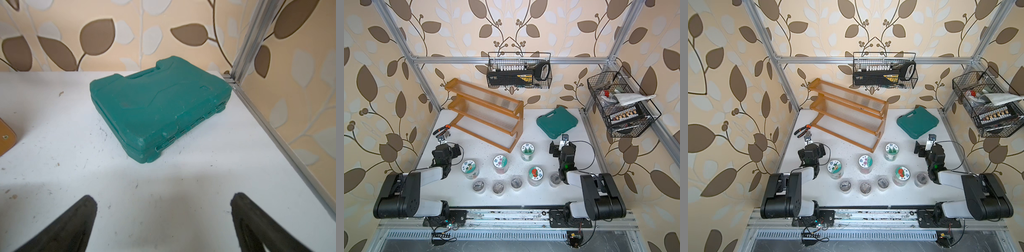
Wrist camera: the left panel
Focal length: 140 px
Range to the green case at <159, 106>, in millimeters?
Approximately 235 millimeters
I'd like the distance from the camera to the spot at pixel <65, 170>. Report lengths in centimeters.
Approximately 20.5 centimeters
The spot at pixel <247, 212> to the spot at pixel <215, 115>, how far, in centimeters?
Approximately 25.9 centimeters
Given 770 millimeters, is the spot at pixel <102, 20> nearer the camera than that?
Yes
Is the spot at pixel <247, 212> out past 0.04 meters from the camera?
Yes
